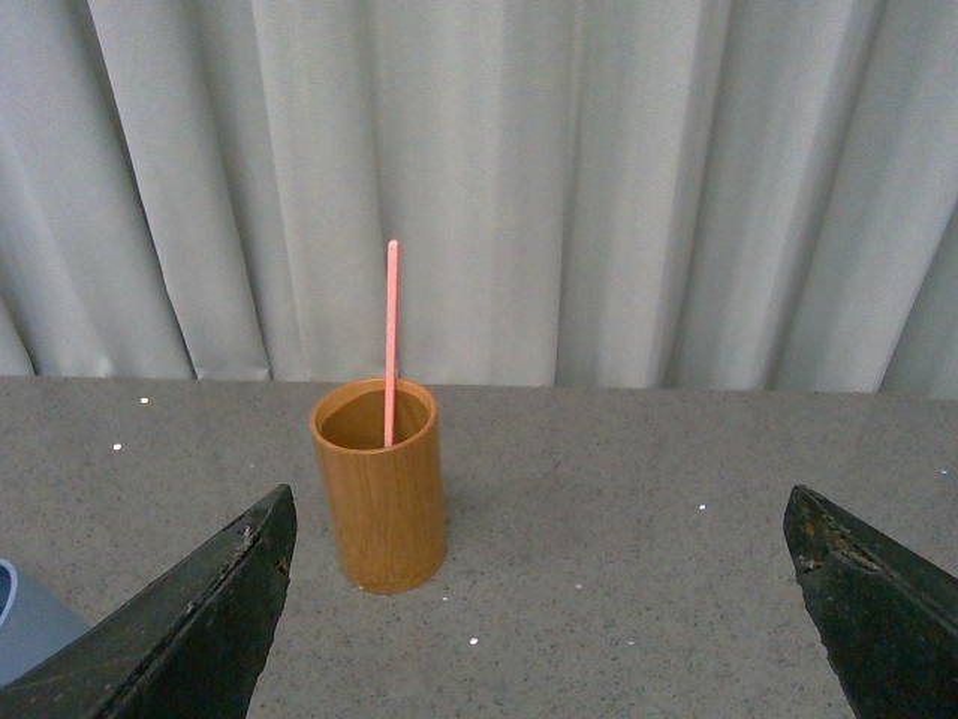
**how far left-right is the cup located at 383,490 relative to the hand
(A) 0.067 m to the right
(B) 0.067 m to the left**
(B) 0.067 m to the left

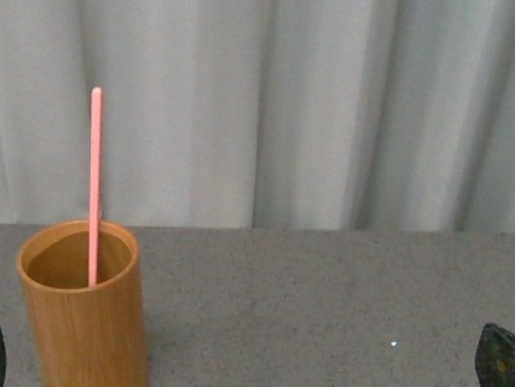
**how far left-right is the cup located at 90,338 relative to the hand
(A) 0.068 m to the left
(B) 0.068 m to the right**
(A) 0.068 m to the left

